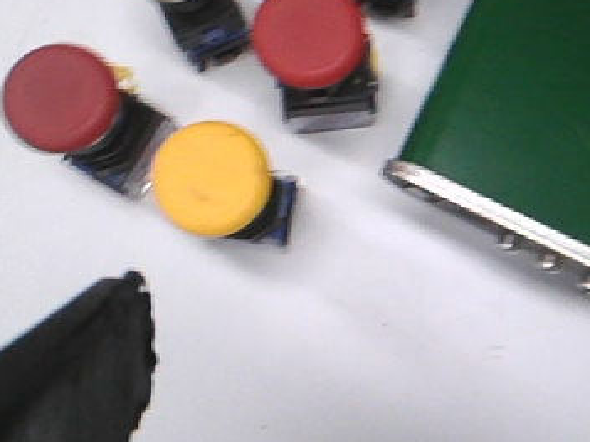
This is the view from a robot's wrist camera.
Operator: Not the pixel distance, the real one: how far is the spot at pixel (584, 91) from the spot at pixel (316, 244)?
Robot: I get 0.124m.
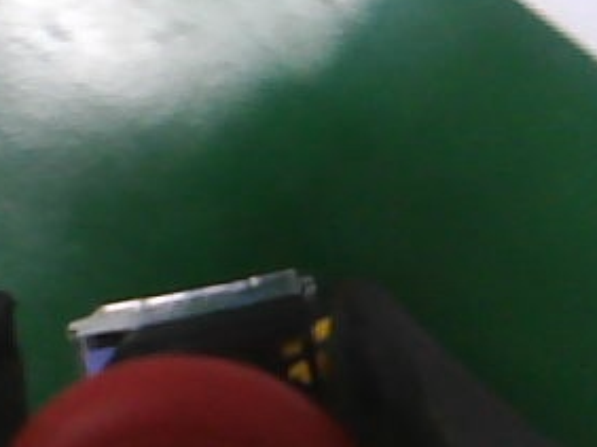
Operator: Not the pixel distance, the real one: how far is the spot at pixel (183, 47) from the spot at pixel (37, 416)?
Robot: I get 0.098m.
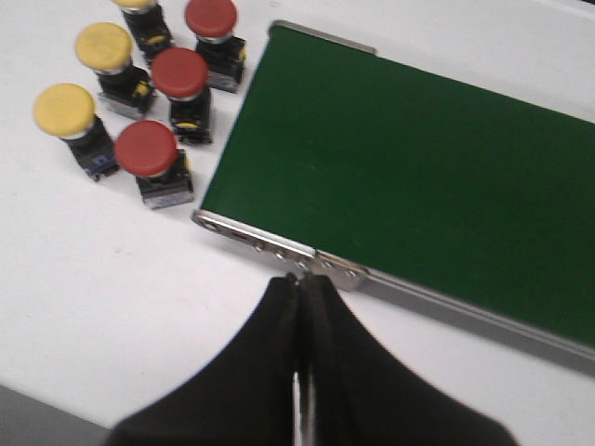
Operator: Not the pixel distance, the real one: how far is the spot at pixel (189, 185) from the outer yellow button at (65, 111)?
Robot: I get 0.091m.
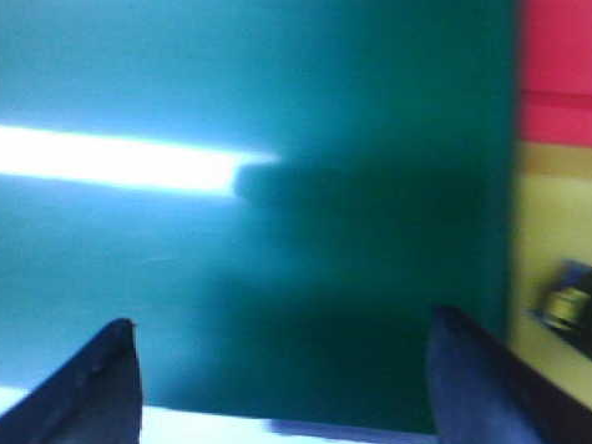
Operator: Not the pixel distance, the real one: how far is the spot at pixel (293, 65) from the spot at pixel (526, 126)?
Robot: I get 0.097m.
